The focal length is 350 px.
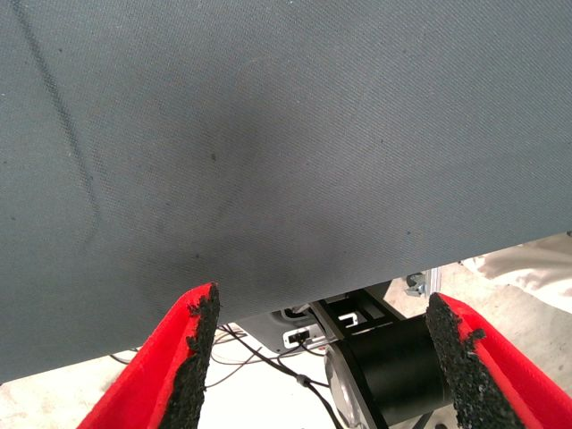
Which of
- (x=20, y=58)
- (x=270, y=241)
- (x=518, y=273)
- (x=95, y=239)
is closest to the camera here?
(x=20, y=58)

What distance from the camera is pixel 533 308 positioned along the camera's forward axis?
164.3cm

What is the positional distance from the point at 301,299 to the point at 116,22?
143mm

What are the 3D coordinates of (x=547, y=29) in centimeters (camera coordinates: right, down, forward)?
(11.6, -8.6, 15.7)

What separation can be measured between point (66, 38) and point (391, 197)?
14.6cm

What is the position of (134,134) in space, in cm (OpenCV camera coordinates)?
(-6.0, -3.2, 13.1)

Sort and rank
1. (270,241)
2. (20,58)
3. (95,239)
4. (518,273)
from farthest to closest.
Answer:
(518,273) → (270,241) → (95,239) → (20,58)

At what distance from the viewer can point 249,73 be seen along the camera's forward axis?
13.3 cm

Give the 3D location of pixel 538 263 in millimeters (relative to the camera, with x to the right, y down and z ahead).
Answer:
(817, 149, 1140)

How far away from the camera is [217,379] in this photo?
132.6 cm

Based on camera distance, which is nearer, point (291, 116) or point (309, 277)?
point (291, 116)

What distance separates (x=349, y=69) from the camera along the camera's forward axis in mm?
141

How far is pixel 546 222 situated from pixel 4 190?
272mm

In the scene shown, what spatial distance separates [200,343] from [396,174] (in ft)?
0.406

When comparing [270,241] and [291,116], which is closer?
[291,116]

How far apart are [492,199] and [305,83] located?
125mm

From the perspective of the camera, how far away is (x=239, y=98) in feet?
0.444

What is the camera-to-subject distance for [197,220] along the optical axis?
0.151 m

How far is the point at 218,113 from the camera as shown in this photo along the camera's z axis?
0.136 m

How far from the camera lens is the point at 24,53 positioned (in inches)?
4.42

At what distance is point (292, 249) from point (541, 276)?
4.147ft

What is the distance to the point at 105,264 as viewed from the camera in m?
0.149
